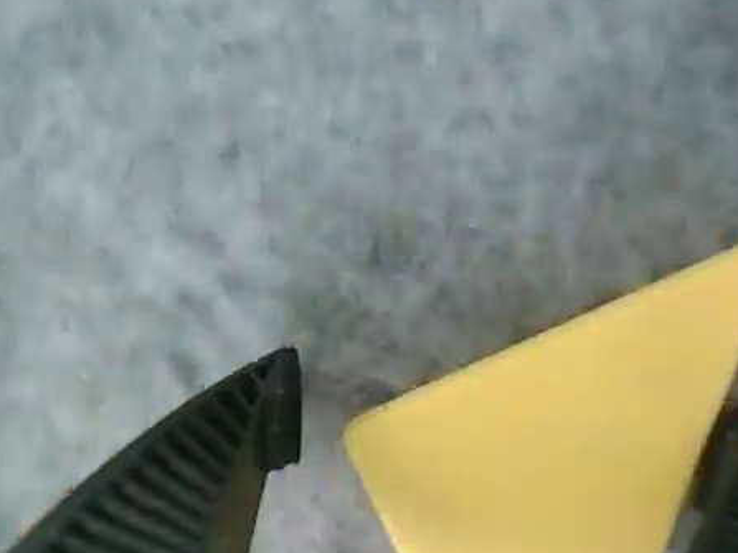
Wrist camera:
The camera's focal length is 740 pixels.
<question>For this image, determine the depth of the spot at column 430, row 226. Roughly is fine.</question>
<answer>It's about 5 in away.</answer>
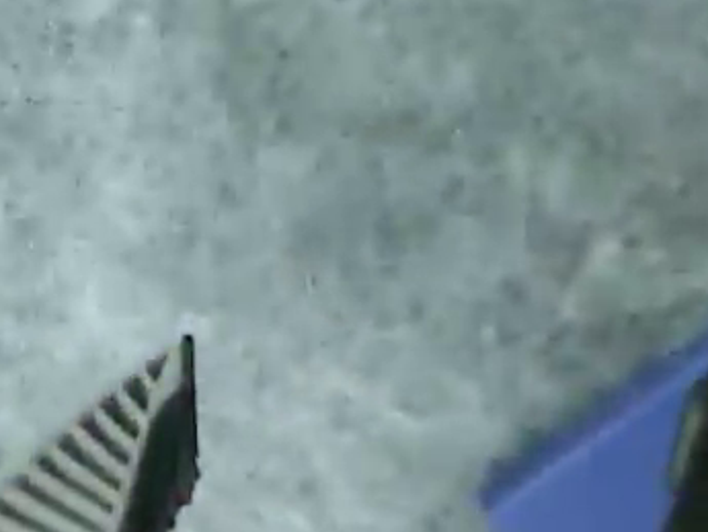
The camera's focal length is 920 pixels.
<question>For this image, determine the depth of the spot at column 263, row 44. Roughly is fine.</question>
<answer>It's about 5 in away.</answer>
